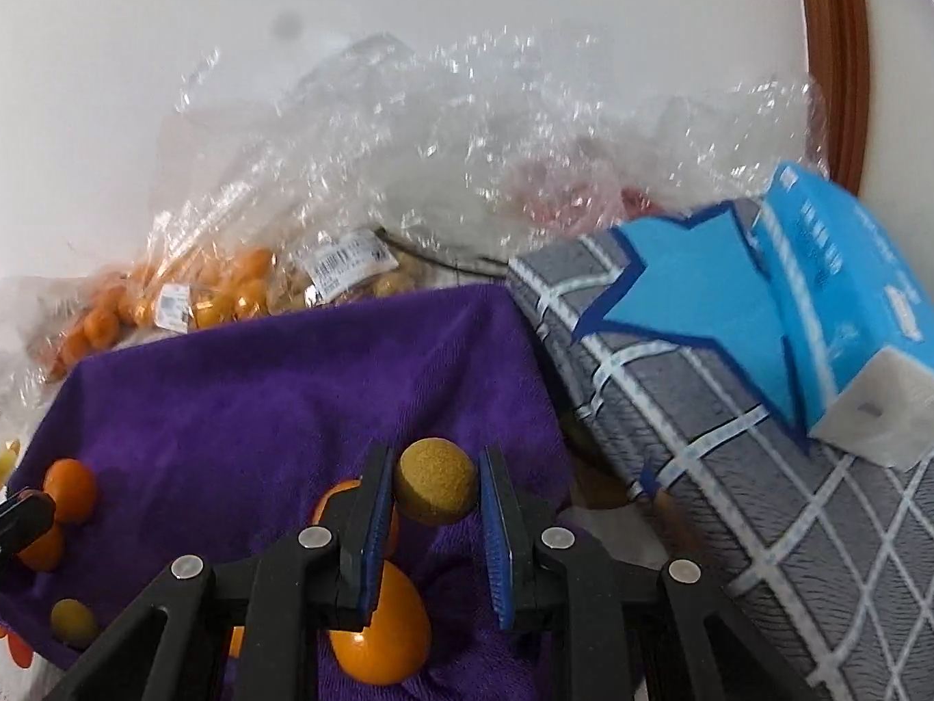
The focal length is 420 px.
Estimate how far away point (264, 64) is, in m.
0.270
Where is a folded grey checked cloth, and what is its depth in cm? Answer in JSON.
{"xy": [736, 502], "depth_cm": 9.5}
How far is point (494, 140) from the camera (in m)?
0.284
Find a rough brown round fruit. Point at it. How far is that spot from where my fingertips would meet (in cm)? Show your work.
Where the fingertips would meet: pixel (439, 466), depth ≈ 12.9 cm
Rough brown round fruit: pixel (435, 481), depth ≈ 10.4 cm
Ahead = object depth - fingertip depth = 10.4 - 12.9 = -2.5 cm
Right of the fingertips ≈ -0.1 cm
Down from the fingertips ≈ -0.3 cm
Total distance = √(ahead² + right² + down²) = √((-2.5)² + (-0.1)² + (-0.3)²) = 2.5 cm
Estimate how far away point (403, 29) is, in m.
0.261
